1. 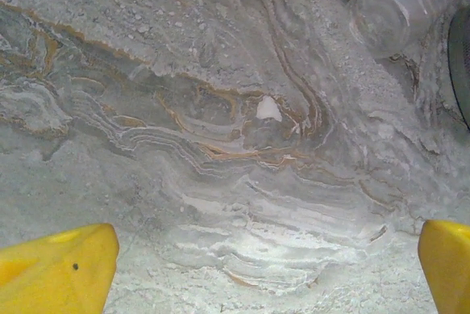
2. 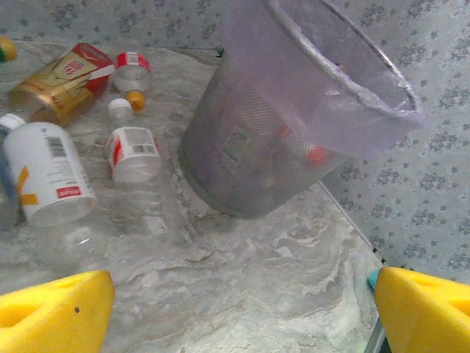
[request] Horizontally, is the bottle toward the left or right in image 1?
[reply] right
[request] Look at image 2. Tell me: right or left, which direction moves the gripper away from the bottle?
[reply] right
